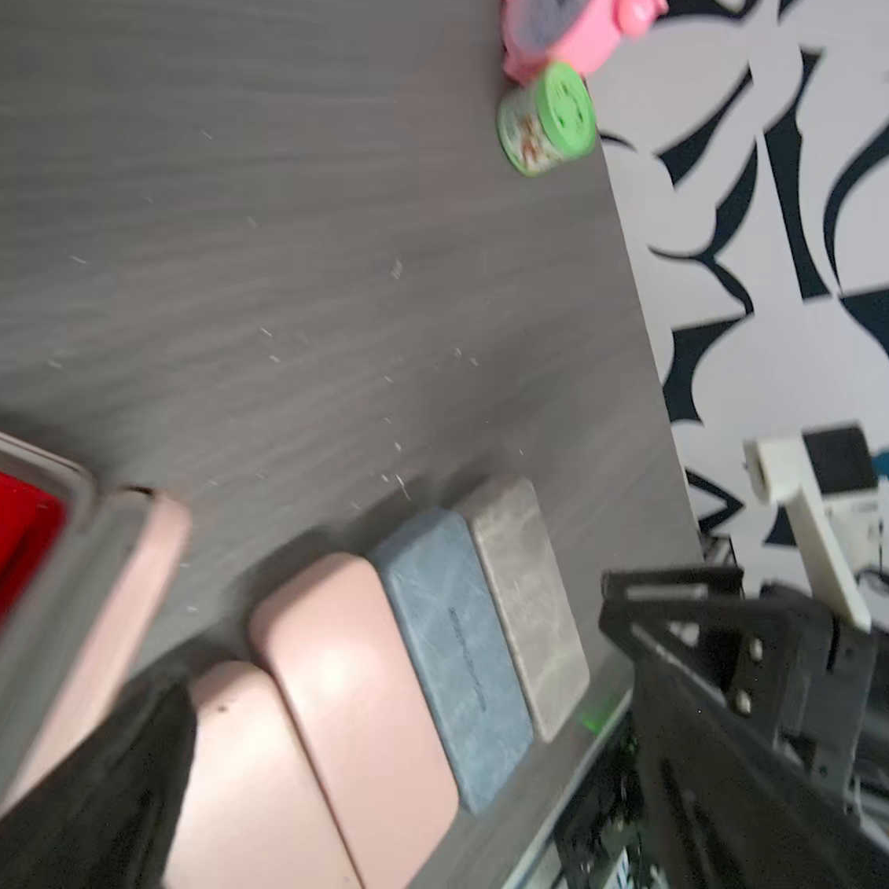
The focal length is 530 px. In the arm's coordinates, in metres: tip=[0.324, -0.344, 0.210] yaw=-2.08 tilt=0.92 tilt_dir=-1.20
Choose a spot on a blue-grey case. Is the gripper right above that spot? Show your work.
Blue-grey case: at (427, 563)
Spot straight below the gripper: (136, 586)
Gap right in the image ~ 0.146 m
Gap up in the image ~ 0.004 m
Image right, in the arm's axes = (cos(yaw), sin(yaw)) = (cos(-2.08), sin(-2.08)) = (-0.487, -0.873)
Image up, in the arm's axes = (-sin(yaw), cos(yaw)) = (0.873, -0.487)
Move = gap right * image right + gap up * image up = 0.146 * (-0.487, -0.873) + 0.004 * (0.873, -0.487) = (-0.068, -0.129) m
Target = tip + move = (0.324, -0.344) + (-0.068, -0.129) = (0.256, -0.473) m
Distance to move = sqrt((-0.068)**2 + (-0.129)**2) = 0.146 m
Lined up (within 0.02 m)? 0.146 >= 0.02, so no
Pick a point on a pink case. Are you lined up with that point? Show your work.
Pink case: at (323, 628)
Spot straight below the gripper: (136, 586)
Gap right in the image ~ 0.080 m
Gap up in the image ~ -0.022 m
Image right, in the arm's axes = (cos(yaw), sin(yaw)) = (cos(-2.08), sin(-2.08)) = (-0.487, -0.873)
Image up, in the arm's axes = (-sin(yaw), cos(yaw)) = (0.873, -0.487)
Move = gap right * image right + gap up * image up = 0.080 * (-0.487, -0.873) + (-0.022) * (0.873, -0.487) = (-0.058, -0.059) m
Target = tip + move = (0.324, -0.344) + (-0.058, -0.059) = (0.266, -0.403) m
Distance to move = sqrt((-0.058)**2 + (-0.059)**2) = 0.083 m
Lined up (within 0.02 m)? 0.083 >= 0.02, so no
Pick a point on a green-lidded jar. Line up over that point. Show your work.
Green-lidded jar: at (548, 127)
Spot straight below the gripper: (136, 586)
Gap right in the image ~ 0.261 m
Gap up in the image ~ 0.310 m
Image right, in the arm's axes = (cos(yaw), sin(yaw)) = (cos(-2.08), sin(-2.08)) = (-0.487, -0.873)
Image up, in the arm's axes = (-sin(yaw), cos(yaw)) = (0.873, -0.487)
Move = gap right * image right + gap up * image up = 0.261 * (-0.487, -0.873) + 0.310 * (0.873, -0.487) = (0.144, -0.379) m
Target = tip + move = (0.324, -0.344) + (0.144, -0.379) = (0.468, -0.723) m
Distance to move = sqrt(0.144**2 + (-0.379)**2) = 0.405 m
Lined up before the move (within 0.02 m)? 0.405 >= 0.02, so no
